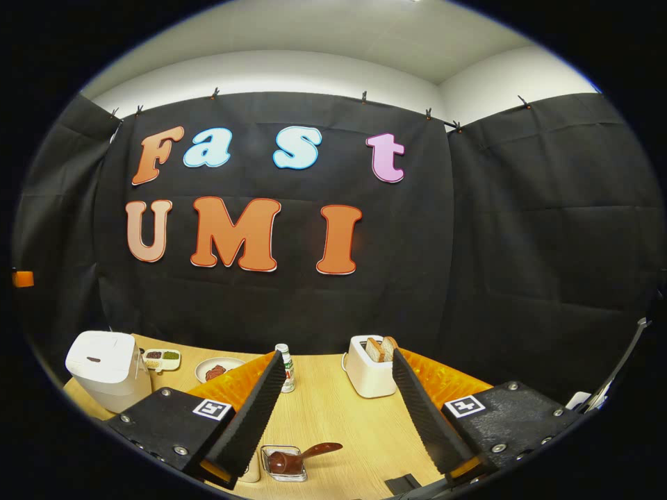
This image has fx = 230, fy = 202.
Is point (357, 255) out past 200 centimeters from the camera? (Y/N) N
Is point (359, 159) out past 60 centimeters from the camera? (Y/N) Y
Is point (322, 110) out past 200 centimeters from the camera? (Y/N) N
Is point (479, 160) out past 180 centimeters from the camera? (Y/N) N
